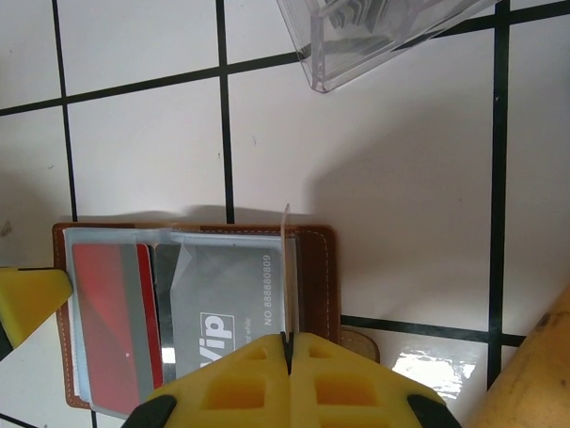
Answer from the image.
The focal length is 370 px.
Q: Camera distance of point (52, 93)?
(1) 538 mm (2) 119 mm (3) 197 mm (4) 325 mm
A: 3
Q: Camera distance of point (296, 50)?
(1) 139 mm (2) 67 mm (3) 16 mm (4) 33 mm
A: 1
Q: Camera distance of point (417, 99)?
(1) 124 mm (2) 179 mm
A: 1
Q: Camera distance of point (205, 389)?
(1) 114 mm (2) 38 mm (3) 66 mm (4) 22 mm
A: 3
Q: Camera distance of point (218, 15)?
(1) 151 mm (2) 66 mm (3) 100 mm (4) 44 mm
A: 1
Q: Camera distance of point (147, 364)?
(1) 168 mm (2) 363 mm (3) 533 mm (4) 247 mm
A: 1
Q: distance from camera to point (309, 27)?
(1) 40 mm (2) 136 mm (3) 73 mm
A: 2
